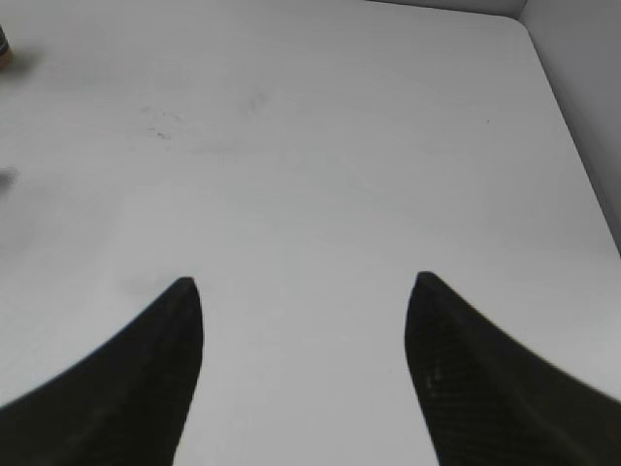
Q: Camera-to-spot at pixel (22, 432) range?
A: about 61 mm
Q: Compute the depth of the spot at pixel (14, 167) in camera coordinates.
A: about 401 mm
Q: Estimate how far from the lens the spot at pixel (562, 389) is.
A: about 73 mm
Q: Which is closest to the camera between the spot at pixel (478, 392) and the spot at pixel (28, 345)?
A: the spot at pixel (478, 392)
Q: which is deeper the spot at pixel (3, 118) or the spot at pixel (290, 356)
A: the spot at pixel (3, 118)
